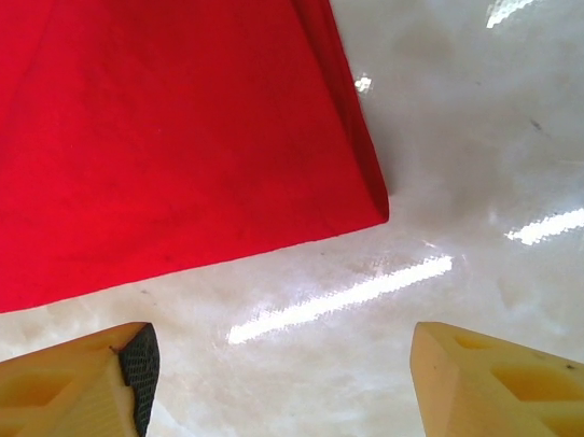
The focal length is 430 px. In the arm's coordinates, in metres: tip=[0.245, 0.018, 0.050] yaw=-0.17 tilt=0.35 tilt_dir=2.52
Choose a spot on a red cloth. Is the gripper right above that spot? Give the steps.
Red cloth: at (148, 114)
Spot straight below the gripper: (324, 260)
Gap right in the image: about -0.057 m
Gap up in the image: about 0.043 m
Image right, in the arm's axes = (cos(yaw), sin(yaw)) = (cos(-0.17), sin(-0.17)) = (0.986, -0.169)
Image up, in the arm's axes = (-sin(yaw), cos(yaw)) = (0.169, 0.986)
Move = gap right * image right + gap up * image up = -0.057 * (0.986, -0.169) + 0.043 * (0.169, 0.986) = (-0.049, 0.052) m
New position = tip + move = (0.245, 0.018) + (-0.049, 0.052) = (0.196, 0.070) m
Distance to move = sqrt((-0.049)^2 + 0.052^2) = 0.071 m
Lined up (within 0.02 m)? 0.071 >= 0.02, so no
